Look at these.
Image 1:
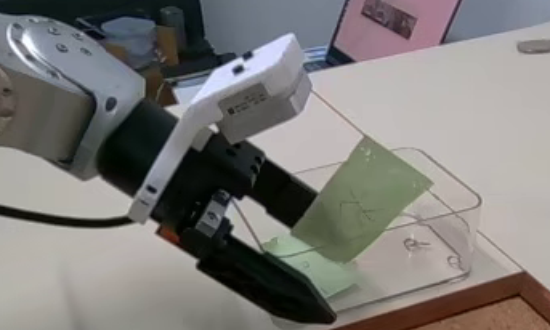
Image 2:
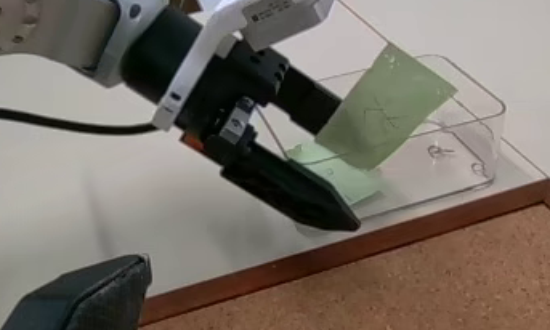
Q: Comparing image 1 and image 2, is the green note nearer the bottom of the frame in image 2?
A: no
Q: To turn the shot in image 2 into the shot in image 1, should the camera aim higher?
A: yes
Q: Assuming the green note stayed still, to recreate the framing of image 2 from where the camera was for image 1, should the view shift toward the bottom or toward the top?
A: toward the bottom
